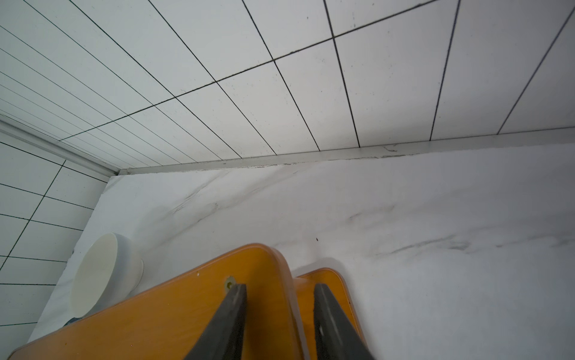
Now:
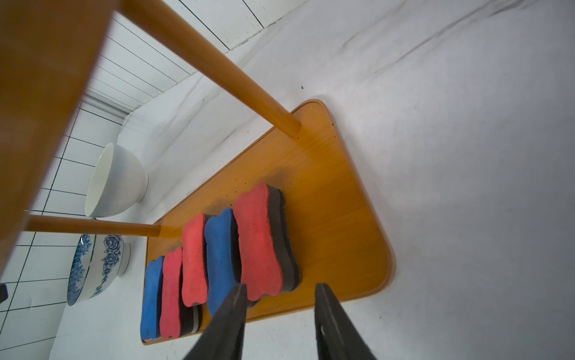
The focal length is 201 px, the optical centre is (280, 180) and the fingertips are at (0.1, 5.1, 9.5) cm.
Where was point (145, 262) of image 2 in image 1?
out of view
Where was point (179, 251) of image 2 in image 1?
out of view
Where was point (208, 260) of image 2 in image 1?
out of view
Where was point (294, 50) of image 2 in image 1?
[308, 199]
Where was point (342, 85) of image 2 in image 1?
[351, 252]
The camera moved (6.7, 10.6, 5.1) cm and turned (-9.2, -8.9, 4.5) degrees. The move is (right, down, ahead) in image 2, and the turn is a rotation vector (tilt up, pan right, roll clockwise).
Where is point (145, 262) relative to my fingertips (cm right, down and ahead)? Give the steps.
Match in image 1: out of view, so can't triangulate
Estimated depth ≈ 27.9 cm
Right of the camera ≈ -18.7 cm
Down from the camera ≈ 10.7 cm
From the fingertips = (right, down, depth) - fingertips = (-18.7, 10.7, 27.9) - (0.1, 5.1, 9.5) = (-18.8, 5.6, 18.4) cm
Between the fingers? no
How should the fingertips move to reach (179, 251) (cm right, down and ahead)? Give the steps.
Match in image 1: out of view, so can't triangulate
Estimated depth ≈ 19.7 cm
Right of the camera ≈ -9.8 cm
Down from the camera ≈ 6.5 cm
From the fingertips = (right, down, depth) - fingertips = (-9.8, 6.5, 19.7) - (0.1, 5.1, 9.5) = (-9.9, 1.4, 10.2) cm
Between the fingers? no
